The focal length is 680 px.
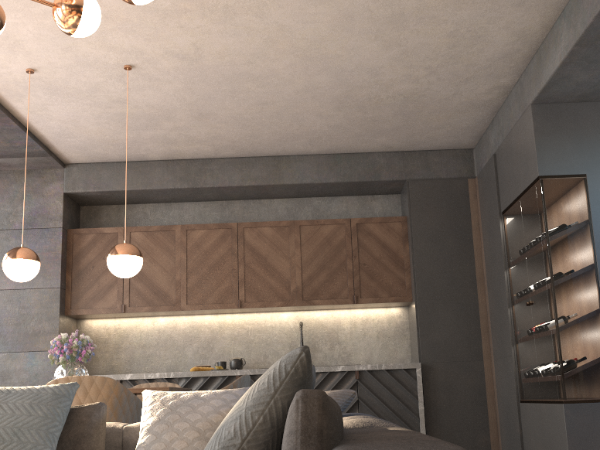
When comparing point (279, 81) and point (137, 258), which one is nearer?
point (137, 258)

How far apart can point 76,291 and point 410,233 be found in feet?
10.9

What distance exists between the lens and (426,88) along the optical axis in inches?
216

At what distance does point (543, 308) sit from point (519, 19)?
2.03 m

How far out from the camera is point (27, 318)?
651cm

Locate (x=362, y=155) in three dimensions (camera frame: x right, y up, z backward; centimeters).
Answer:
(62, 69, -685)

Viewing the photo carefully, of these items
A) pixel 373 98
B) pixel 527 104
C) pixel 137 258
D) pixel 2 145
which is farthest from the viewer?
pixel 2 145

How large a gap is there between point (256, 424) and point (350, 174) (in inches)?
215

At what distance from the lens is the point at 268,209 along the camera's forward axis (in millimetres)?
7241

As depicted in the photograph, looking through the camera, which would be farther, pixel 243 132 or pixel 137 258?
pixel 243 132

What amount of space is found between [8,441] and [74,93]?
3.43m

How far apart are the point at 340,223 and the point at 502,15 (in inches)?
112

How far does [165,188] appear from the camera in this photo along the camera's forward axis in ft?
22.3

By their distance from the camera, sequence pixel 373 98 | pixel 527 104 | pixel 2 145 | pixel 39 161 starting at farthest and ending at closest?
pixel 39 161 → pixel 2 145 → pixel 373 98 → pixel 527 104

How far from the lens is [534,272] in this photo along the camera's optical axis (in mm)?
5137

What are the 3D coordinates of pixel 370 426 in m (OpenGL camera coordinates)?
(0.22, -0.62, -2.08)

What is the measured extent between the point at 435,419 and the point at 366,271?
1.55m

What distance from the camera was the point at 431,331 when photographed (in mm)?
6382

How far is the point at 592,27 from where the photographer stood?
13.4ft

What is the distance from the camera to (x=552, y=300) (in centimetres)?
477

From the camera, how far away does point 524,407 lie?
5409mm

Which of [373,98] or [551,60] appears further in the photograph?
[373,98]

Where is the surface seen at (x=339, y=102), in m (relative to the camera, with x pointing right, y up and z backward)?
(0.33, 1.01, -5.70)
